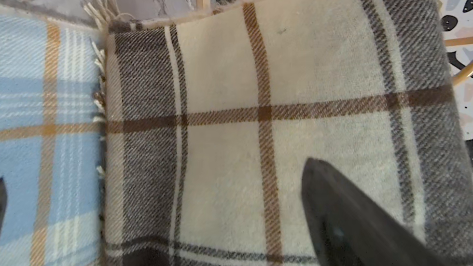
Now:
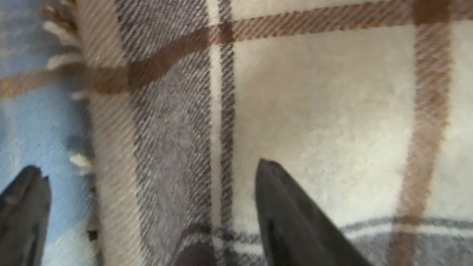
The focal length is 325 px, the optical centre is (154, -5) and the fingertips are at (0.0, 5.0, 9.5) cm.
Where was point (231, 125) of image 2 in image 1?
[184, 175]
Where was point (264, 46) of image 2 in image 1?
[200, 129]
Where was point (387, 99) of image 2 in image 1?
[248, 160]
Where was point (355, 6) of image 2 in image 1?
[237, 109]
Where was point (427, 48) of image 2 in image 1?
[263, 133]
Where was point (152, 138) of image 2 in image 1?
[133, 160]
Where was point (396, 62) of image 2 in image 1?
[251, 140]
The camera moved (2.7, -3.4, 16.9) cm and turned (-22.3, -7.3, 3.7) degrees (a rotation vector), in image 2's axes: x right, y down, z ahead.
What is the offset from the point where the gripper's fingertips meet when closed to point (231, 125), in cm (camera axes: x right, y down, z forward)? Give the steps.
Same point in image 1: (184, 175)
Lens distortion: small, but non-square pixels can throw off triangulation
Estimated depth ≈ 13.5 cm
Right of the camera ≈ 3.2 cm
Down from the camera ≈ 5.1 cm
From the fingertips = (right, down, depth) − fingertips = (3.2, 5.1, 13.5) − (0.0, 5.0, 9.5) = (3.2, 0.1, 4.0) cm
Is that point where the fingertips would close? no
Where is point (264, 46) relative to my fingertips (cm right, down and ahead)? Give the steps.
Same point in image 1: (200, 129)
Lens distortion: small, but non-square pixels can throw off triangulation
Estimated depth ≈ 12.9 cm
Right of the camera = (x − centre x) × depth / focal length = (264 − 154) × 12.9 / 325 = 4.4 cm
Down from the camera = (y − centre y) × depth / focal length = (46 − (-5)) × 12.9 / 325 = 2.0 cm
From the fingertips = (right, down, depth) − fingertips = (4.4, 2.0, 12.9) − (0.0, 5.0, 9.5) = (4.4, -3.0, 3.4) cm
Is that point where the fingertips would close? no
